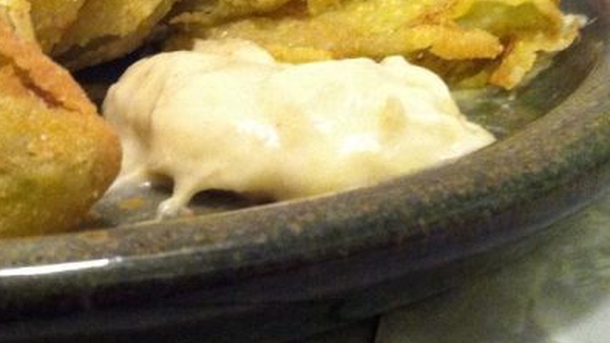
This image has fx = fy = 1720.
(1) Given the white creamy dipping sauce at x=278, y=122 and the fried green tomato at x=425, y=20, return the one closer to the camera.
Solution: The white creamy dipping sauce.
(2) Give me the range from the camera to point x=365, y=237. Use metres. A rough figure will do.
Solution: 0.22 m.
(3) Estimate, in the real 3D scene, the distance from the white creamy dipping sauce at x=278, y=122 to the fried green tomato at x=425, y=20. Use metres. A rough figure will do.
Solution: 0.06 m.
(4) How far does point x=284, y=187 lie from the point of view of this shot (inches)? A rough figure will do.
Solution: 10 in.
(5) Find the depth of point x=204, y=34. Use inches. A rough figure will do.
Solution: 13 in.
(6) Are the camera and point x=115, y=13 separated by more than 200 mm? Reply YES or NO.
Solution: YES.
